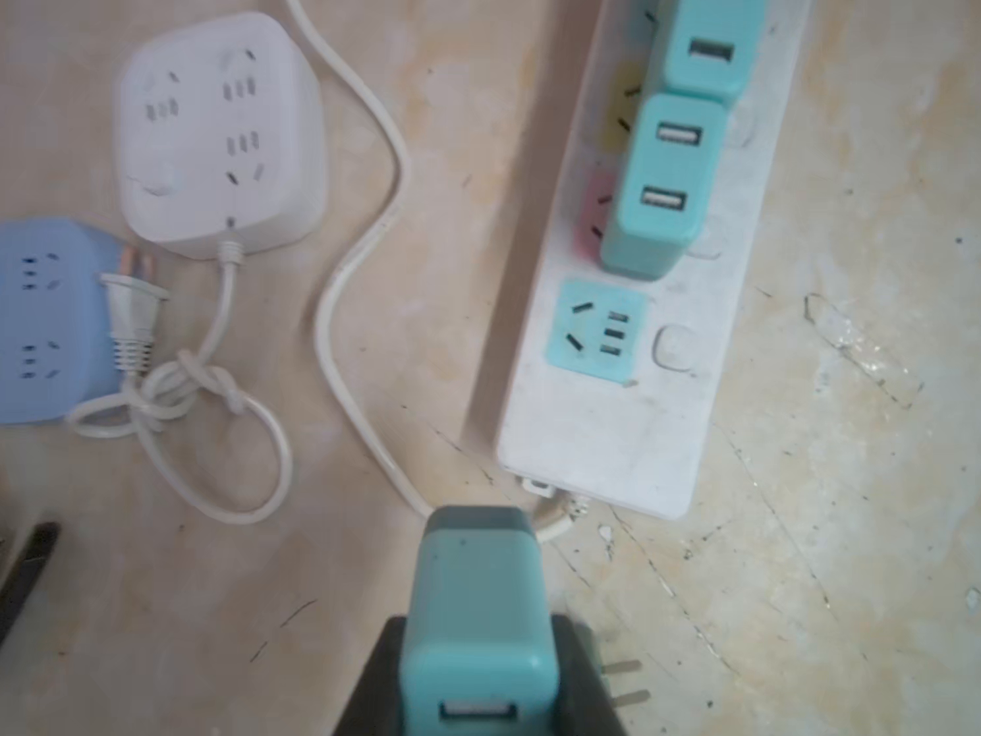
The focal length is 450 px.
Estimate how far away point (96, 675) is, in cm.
24.3
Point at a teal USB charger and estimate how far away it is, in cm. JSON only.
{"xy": [474, 581], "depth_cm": 8.2}
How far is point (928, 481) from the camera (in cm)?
18.2
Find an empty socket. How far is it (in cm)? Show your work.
Location: (597, 329)
Edge pixels: (553, 322), (639, 338)
Size in pixels = √((639 − 553)² + (338 − 322)²) = 87 px
True size ≈ 3.4 cm
Distance from the camera = focal length × true size ÷ size in pixels = 450 × 3.4 ÷ 87 = 17.6 cm
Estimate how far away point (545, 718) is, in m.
0.072
